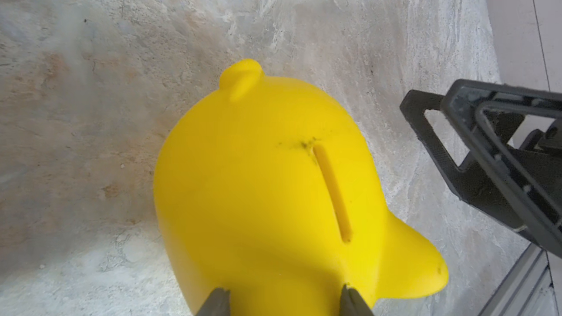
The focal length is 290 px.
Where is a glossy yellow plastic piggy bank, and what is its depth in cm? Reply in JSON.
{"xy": [281, 226], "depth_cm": 8.9}
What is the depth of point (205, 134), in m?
0.105
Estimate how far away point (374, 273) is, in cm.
9.9
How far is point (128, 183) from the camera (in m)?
0.152
